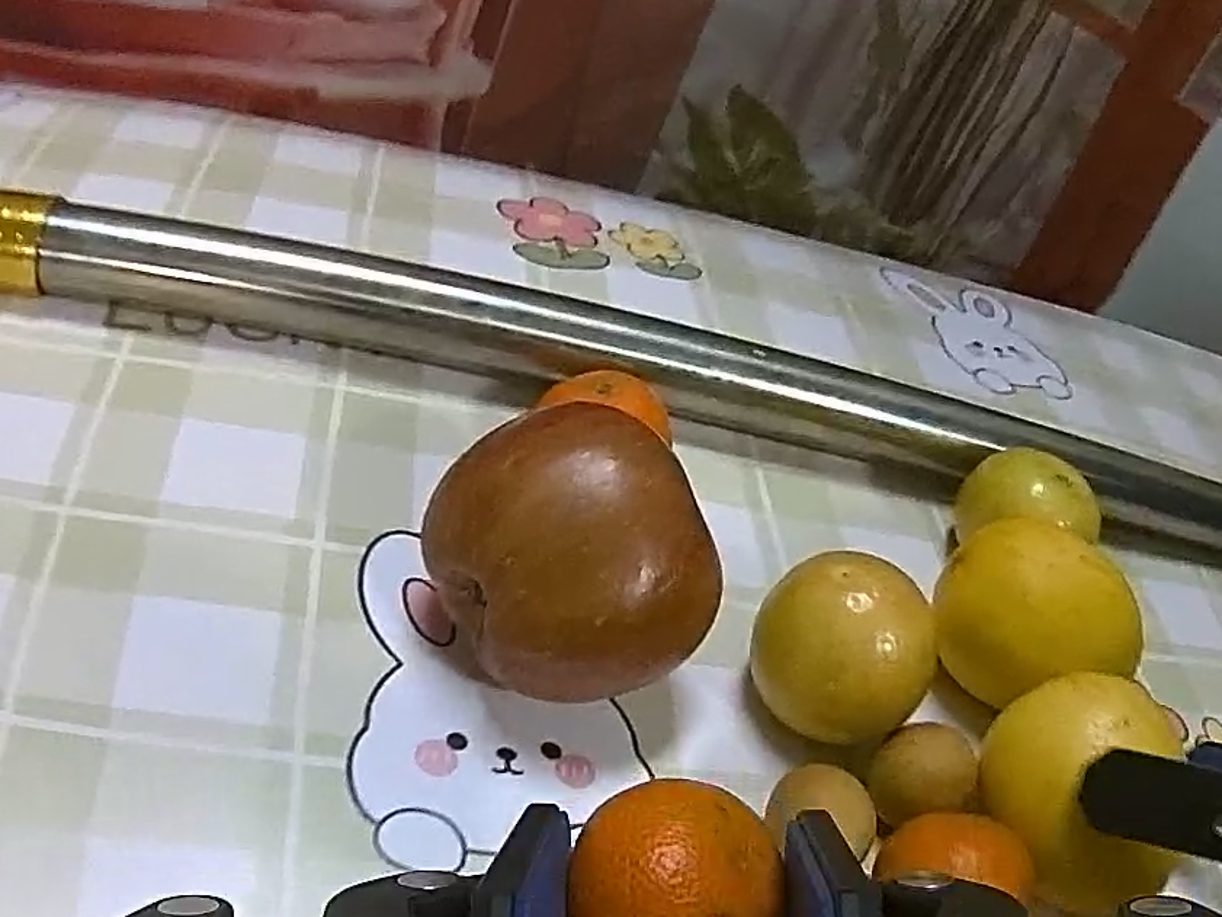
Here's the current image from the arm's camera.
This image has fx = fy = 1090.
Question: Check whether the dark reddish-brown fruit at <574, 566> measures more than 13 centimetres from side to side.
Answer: no

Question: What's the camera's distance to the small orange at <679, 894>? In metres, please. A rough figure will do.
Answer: 0.14 metres

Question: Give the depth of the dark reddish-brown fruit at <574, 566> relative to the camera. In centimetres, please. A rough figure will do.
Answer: 22 centimetres

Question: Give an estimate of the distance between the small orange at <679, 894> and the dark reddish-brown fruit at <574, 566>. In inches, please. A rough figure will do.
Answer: 4 inches

